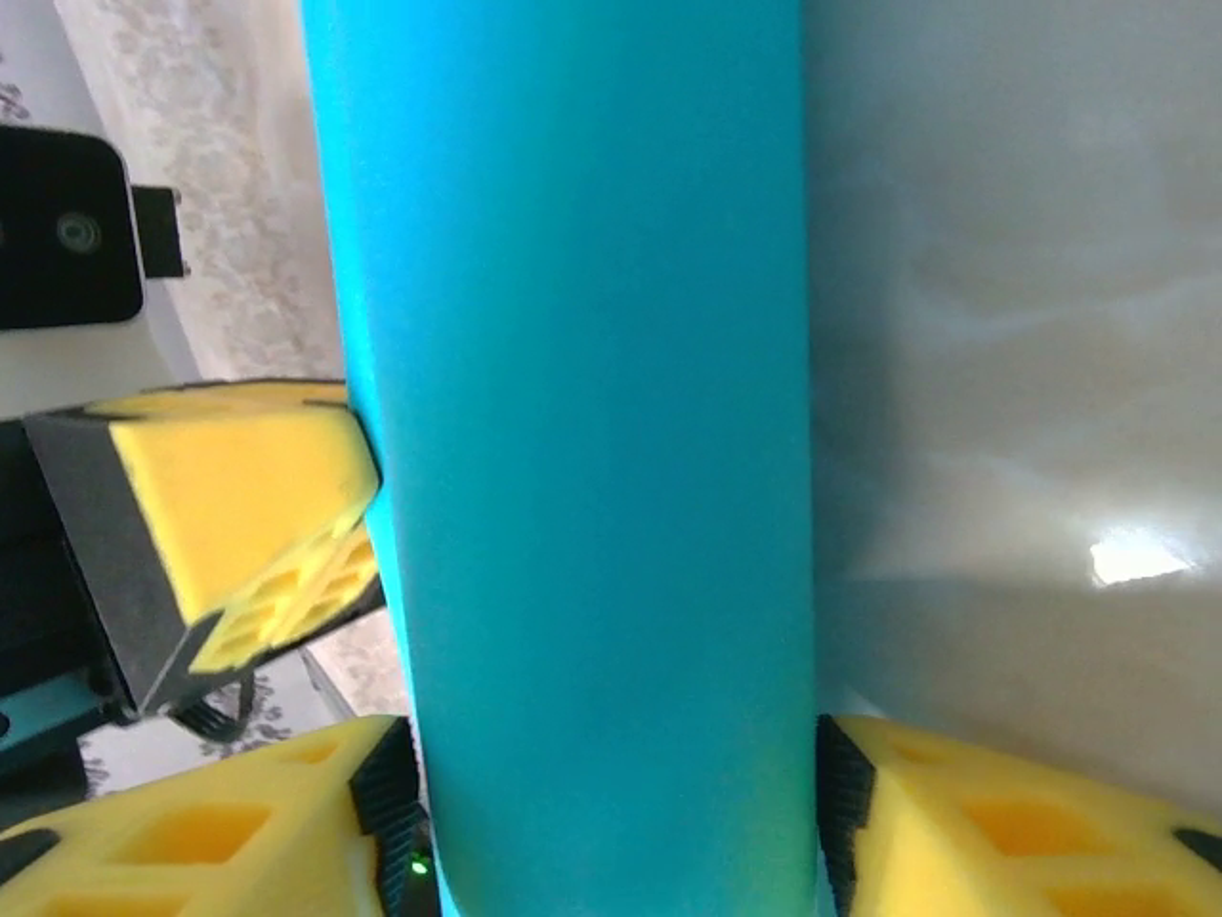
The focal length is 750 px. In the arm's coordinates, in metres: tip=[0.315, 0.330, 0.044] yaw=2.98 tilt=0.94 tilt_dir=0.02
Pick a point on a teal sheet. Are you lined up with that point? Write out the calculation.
Teal sheet: pixel (562, 182)
Where the gripper would land if lowered vertically: (616, 750)
Error right in the image ≈ -0.011 m
Error up in the image ≈ 0.066 m
Image right, in the arm's axes = (cos(yaw), sin(yaw)) = (cos(2.98), sin(2.98)) = (-0.987, 0.161)
Image up, in the arm's axes = (-sin(yaw), cos(yaw)) = (-0.161, -0.987)
Move = error right * image right + error up * image up = -0.011 * (-0.987, 0.161) + 0.066 * (-0.161, -0.987) = (0.000, -0.067) m
New position = tip + move = (0.315, 0.330) + (0.000, -0.067) = (0.315, 0.263) m
Distance to move = sqrt(0.000^2 + (-0.067)^2) = 0.067 m
Lined up (within 0.02 m)? 0.067 >= 0.02, so no
